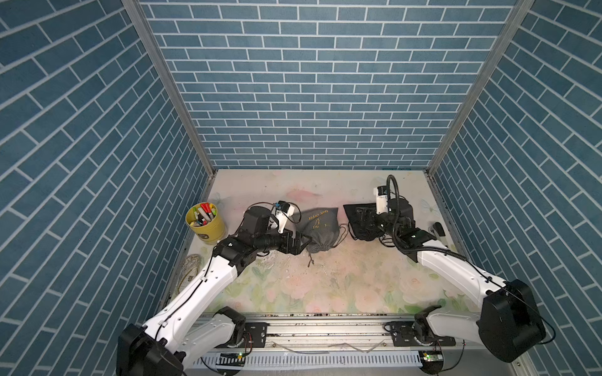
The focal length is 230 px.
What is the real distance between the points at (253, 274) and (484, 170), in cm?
98.1
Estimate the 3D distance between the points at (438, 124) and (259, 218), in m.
0.941
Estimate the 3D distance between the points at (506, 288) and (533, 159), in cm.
48.3
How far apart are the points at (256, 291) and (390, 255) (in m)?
0.541
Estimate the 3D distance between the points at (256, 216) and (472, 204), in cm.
89.6
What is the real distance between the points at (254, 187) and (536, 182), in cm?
107.8
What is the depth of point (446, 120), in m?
1.036
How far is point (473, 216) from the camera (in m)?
0.962
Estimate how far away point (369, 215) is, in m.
0.753
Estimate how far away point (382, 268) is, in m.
0.905
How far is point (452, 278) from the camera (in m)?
0.518
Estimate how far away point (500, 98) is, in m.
0.820
